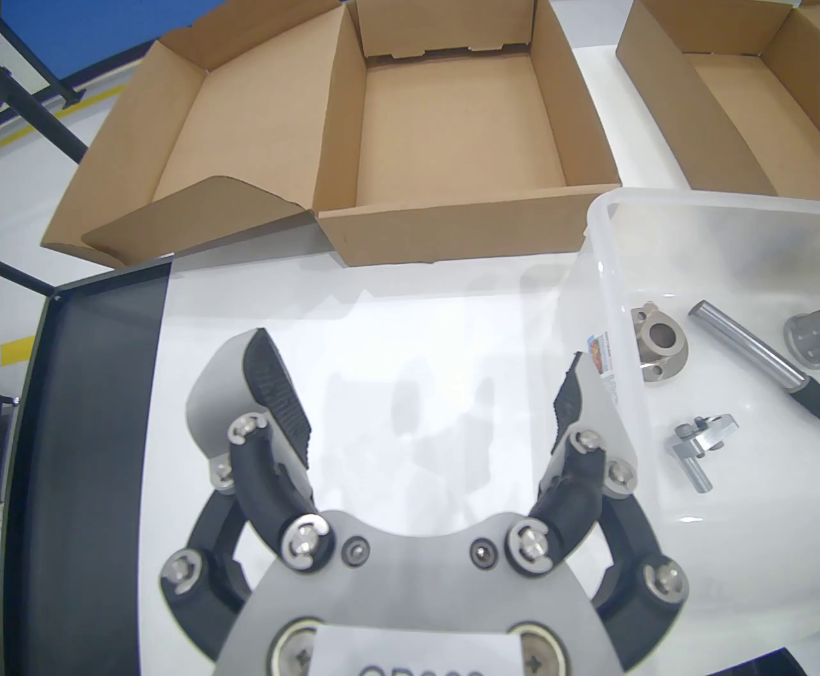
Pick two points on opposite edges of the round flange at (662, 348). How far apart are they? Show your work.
Physical size ≈ 5.5 cm
Edges: (655, 304), (668, 379)
Size in the image = sqrt((668 - 655)^2 + (379 - 304)^2) = 76 px
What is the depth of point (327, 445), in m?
0.224
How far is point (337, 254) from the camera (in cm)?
25.3
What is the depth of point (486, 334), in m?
0.237
